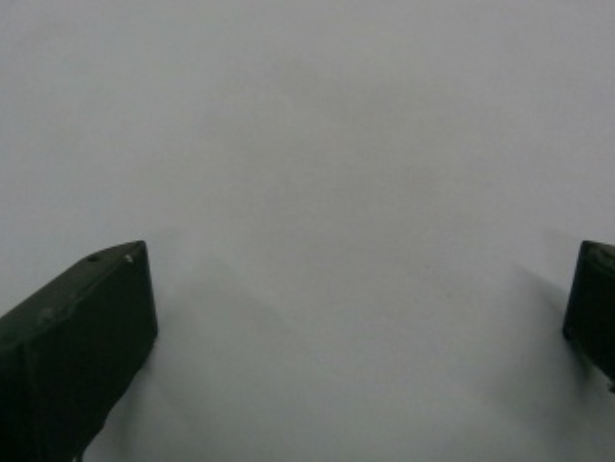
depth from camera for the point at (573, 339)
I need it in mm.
83 mm

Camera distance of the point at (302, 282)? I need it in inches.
4.0 in

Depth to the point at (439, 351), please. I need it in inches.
3.7 in

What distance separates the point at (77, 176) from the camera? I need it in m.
0.117 m

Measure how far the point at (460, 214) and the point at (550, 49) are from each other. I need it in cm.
7.1 cm

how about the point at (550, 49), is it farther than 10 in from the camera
no

